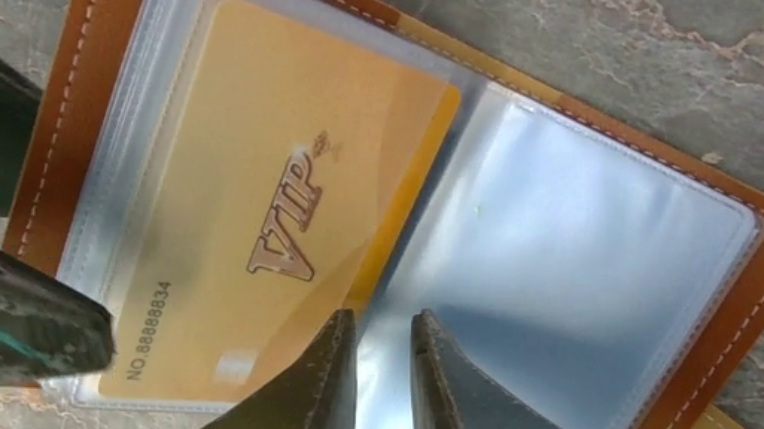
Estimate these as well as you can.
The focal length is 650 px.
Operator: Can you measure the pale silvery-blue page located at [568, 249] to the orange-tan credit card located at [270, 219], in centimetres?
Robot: 6.4
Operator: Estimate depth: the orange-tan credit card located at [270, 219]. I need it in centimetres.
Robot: 13.3
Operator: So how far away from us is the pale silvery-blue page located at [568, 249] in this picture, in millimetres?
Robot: 140
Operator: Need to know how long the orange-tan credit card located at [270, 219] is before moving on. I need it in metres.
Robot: 0.085
